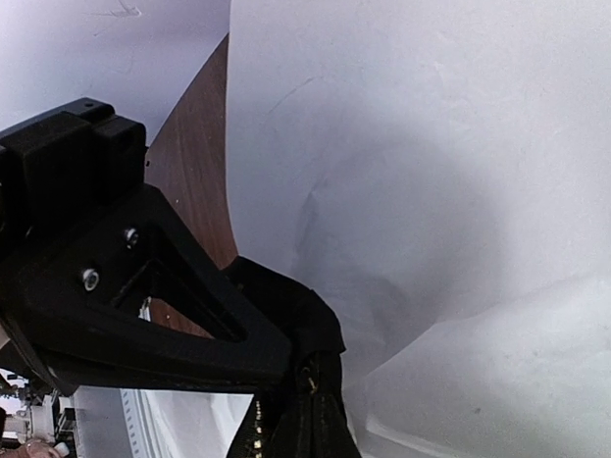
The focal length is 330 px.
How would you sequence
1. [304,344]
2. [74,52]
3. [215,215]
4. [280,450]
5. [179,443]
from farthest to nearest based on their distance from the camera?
[74,52]
[215,215]
[179,443]
[304,344]
[280,450]

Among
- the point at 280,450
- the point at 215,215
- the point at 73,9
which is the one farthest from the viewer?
the point at 73,9

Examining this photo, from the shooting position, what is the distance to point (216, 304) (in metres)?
0.098

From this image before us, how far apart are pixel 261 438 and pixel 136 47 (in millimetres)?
559

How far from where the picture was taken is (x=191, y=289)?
10.3 centimetres

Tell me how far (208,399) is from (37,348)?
0.369 ft

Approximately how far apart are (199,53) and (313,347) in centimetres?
52.5

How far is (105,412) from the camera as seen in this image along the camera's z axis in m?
0.406

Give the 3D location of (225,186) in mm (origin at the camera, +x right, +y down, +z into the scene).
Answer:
(-74, -39, 298)

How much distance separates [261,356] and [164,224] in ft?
0.175

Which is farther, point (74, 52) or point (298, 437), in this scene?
point (74, 52)

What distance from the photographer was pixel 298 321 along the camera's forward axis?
103 mm

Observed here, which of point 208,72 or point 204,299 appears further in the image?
point 208,72

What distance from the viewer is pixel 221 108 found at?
0.351 meters

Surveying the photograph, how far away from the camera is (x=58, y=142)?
7.1cm

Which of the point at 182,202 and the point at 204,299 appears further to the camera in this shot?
the point at 182,202

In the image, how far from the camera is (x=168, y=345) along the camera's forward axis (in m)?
0.079

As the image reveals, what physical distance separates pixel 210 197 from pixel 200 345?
0.245 m

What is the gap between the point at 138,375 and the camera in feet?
0.270

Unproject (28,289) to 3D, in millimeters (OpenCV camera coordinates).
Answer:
(-68, 15, 62)

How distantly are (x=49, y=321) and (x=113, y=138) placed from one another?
0.056 meters

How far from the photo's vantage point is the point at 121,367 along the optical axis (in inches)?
3.15

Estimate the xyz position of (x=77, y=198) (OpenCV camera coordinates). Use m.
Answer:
(-0.070, -0.009, 0.086)
